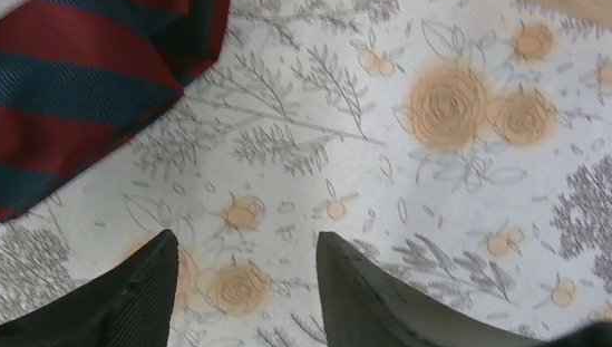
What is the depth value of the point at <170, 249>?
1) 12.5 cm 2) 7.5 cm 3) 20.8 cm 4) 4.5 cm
1
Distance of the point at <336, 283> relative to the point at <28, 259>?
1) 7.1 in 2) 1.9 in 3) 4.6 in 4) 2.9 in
1
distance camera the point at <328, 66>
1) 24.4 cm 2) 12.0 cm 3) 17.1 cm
1
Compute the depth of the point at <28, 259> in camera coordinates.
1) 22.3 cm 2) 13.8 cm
1
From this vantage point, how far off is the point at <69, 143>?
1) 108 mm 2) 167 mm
2
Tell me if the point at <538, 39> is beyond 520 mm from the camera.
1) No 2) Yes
1
